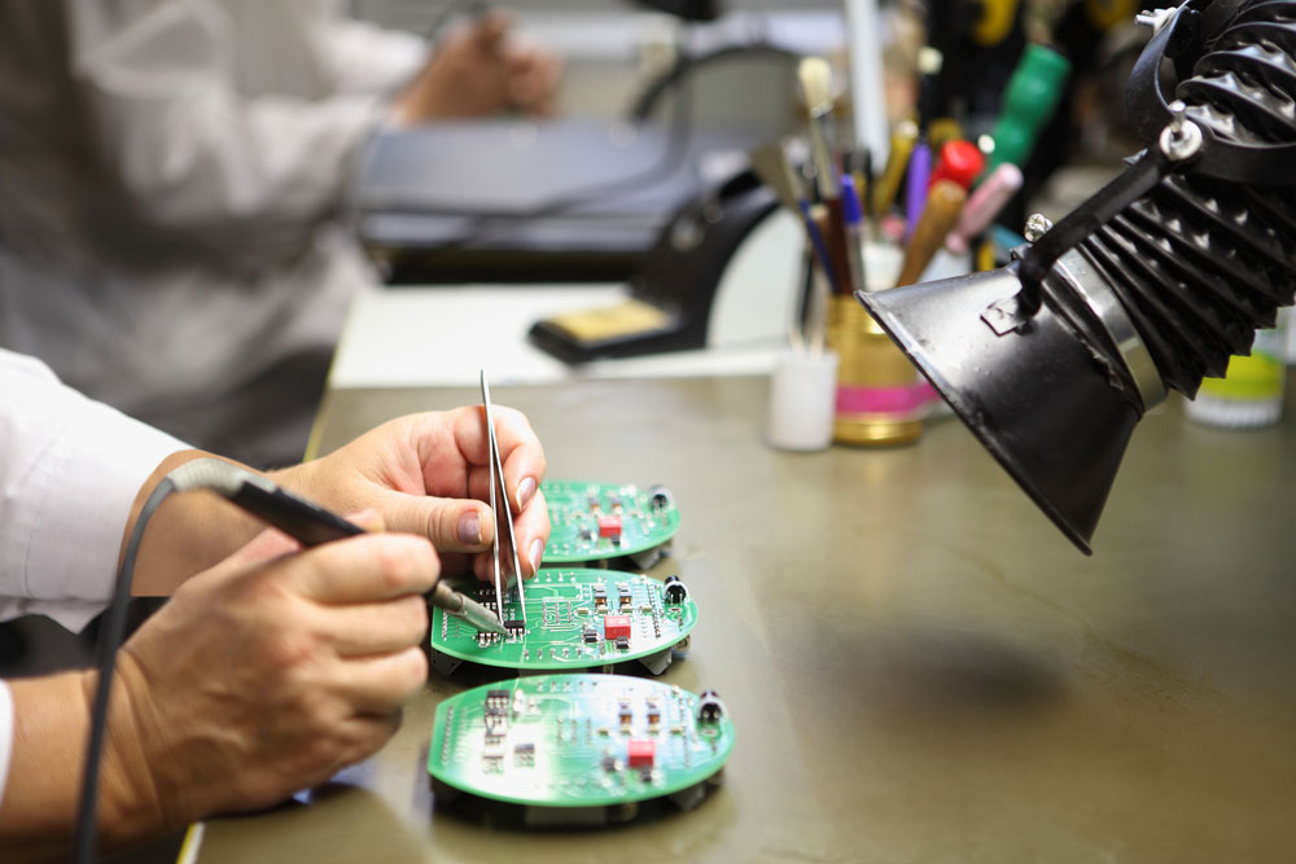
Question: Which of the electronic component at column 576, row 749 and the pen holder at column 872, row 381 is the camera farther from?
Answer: Looks like the pen holder.

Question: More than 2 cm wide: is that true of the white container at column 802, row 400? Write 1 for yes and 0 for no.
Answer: 1

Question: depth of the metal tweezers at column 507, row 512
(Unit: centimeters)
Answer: About 71.1 cm from the camera.

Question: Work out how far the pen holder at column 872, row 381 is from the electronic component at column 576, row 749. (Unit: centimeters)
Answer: It's about 38.3 cm.

